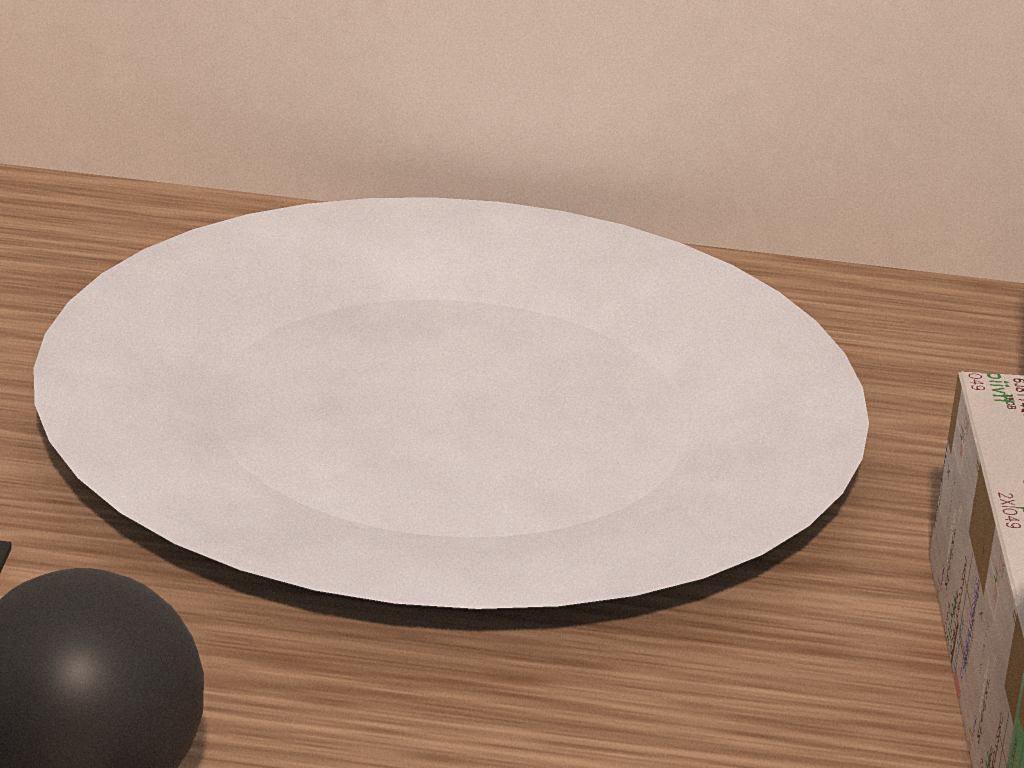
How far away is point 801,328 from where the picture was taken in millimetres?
955

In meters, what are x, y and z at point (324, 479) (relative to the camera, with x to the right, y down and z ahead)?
(-0.055, 0.028, 0.874)

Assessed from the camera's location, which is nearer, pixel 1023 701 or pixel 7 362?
pixel 1023 701

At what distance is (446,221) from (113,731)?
34.5 centimetres

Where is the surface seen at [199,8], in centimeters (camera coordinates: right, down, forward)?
(-10.7, -12.9, 101.9)

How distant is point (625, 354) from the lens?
0.95m

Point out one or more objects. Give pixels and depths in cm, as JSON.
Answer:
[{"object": "plate", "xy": [450, 402], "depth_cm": 92.0}]

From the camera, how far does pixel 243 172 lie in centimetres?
104.7

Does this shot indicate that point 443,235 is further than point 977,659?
Yes

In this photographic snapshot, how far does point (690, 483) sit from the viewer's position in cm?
88.0

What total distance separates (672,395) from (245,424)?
0.14m

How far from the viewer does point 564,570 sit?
82.4 cm

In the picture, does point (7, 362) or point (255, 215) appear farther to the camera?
point (255, 215)

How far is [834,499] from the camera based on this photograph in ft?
2.83

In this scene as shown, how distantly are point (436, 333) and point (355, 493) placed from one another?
10.4 cm

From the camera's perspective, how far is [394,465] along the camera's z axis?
0.88m

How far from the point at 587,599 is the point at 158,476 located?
0.444 ft

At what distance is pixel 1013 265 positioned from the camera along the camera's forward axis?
1025mm
